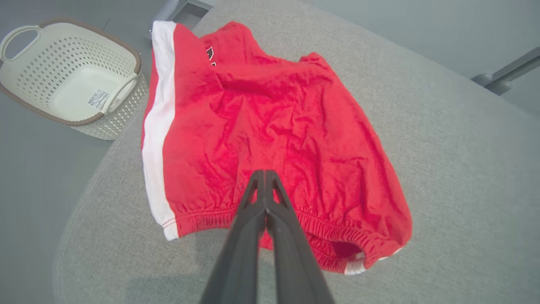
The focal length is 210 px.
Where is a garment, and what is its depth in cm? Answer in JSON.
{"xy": [252, 111], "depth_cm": 21.5}
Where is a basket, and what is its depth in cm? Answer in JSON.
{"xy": [72, 77], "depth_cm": 58.3}
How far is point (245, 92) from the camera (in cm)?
22.3
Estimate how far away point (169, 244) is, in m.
0.188
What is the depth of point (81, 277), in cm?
18.0
